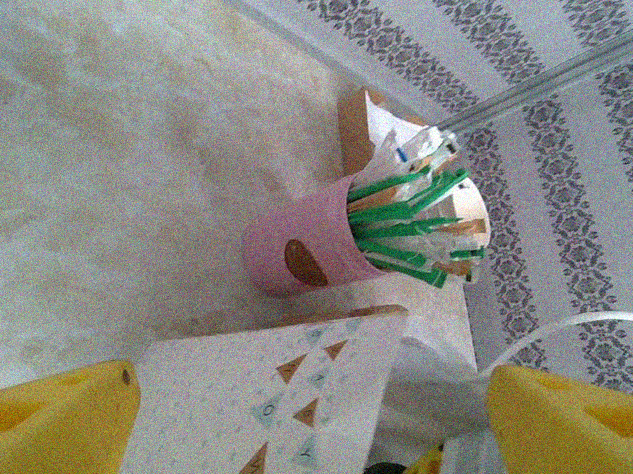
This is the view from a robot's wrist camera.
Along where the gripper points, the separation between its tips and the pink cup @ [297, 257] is 0.266 meters.
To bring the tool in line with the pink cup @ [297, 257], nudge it left.
